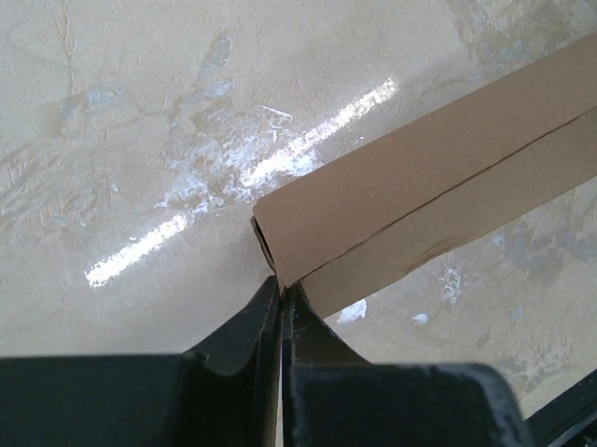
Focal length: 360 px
how far is the surface at (561, 426) from the box @ (420, 186) in real life
A: 4.6 inches
B: 9.8 inches
B
What distance separates the surface at (280, 88) from the surface at (60, 223)?
A: 30.6 inches
B: 14.1 inches
C: 66.5 inches
D: 6.5 inches
D
Pick the nearer of the surface at (60, 223) and the box @ (420, 186).
A: the surface at (60, 223)
B: the box @ (420, 186)
B
Find the distance between the surface at (276, 180) and the camera.
A: 13.5 inches
B: 9.3 inches
C: 19.6 inches
D: 6.4 inches
B
please estimate depth for the surface at (561, 426)
A: 10.4 inches
B: 78.2 inches
C: 39.9 inches
D: 20.3 inches
A
